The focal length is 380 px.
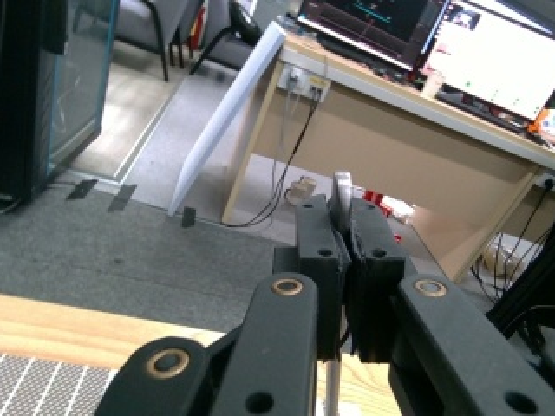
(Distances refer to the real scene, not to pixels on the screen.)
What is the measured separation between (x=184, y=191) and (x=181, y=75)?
2040 millimetres

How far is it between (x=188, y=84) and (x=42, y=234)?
2148 mm

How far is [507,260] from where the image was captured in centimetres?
195.1

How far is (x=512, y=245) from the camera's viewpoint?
1.865 m

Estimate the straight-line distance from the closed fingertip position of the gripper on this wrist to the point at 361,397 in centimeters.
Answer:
18.1

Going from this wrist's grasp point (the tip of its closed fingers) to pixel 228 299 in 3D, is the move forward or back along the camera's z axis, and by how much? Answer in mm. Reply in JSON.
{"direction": "forward", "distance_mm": 1088}

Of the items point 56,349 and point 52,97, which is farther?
point 52,97

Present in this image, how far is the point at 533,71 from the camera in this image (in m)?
1.613

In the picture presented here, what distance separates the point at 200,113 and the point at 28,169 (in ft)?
5.121

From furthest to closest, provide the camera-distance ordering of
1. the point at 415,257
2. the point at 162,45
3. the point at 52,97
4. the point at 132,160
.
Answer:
the point at 162,45 > the point at 415,257 > the point at 132,160 > the point at 52,97

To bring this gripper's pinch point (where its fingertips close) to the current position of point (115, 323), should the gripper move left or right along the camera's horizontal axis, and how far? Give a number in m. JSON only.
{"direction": "left", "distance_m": 0.113}

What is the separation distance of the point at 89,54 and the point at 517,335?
6.148 feet

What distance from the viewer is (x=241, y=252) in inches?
56.58

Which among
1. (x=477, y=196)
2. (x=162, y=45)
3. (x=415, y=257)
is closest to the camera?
(x=477, y=196)

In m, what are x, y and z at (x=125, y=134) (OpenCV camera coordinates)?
(-0.749, -0.366, 1.913)

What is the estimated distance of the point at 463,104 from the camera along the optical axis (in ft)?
5.353

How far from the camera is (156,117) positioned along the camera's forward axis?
7.389 feet

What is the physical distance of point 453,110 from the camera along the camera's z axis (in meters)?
1.431

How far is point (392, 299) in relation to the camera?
0.078m

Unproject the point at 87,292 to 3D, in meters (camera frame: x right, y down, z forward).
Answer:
(-0.509, 0.227, 1.043)

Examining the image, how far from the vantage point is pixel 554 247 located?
1226mm

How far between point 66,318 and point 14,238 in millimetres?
1089

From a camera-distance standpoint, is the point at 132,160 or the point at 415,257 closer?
the point at 132,160

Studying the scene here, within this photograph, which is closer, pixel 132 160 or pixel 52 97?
pixel 52 97

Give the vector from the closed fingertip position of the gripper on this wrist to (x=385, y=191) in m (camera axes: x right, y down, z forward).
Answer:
(0.434, -0.076, 1.424)

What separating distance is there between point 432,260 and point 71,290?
164.9 centimetres

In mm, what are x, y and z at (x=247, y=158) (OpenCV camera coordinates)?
(-111, -186, 1428)
